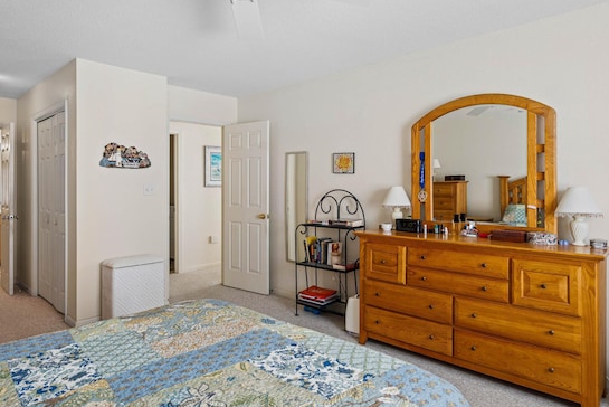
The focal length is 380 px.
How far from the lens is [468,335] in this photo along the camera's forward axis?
8.16 ft

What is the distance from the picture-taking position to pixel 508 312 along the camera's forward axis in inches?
90.9

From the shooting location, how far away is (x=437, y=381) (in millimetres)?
1303

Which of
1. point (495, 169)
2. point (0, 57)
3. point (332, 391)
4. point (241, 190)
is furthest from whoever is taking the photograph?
point (241, 190)

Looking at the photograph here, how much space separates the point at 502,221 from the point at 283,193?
2.44m

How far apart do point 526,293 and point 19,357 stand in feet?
8.21

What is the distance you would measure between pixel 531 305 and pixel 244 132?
11.7ft

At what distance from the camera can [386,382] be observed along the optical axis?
49.7 inches

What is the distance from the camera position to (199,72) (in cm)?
393

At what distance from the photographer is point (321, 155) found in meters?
4.06

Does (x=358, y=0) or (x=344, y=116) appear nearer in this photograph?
(x=358, y=0)

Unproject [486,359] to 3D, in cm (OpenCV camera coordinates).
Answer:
(116, 99, 240)

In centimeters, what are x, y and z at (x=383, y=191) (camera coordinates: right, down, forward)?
(74, -11, 352)

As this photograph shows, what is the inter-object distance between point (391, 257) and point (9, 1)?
302cm

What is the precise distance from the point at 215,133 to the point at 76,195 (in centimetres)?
286

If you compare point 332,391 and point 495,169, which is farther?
point 495,169

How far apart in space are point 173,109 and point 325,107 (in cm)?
181

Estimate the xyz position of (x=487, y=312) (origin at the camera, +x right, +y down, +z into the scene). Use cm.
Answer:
(117, 69, 240)

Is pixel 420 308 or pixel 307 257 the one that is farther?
pixel 307 257

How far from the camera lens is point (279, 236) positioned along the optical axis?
453 centimetres

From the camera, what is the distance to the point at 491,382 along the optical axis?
8.00ft

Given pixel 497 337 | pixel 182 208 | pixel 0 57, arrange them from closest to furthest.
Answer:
pixel 497 337 < pixel 0 57 < pixel 182 208

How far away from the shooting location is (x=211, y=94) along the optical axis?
482 cm
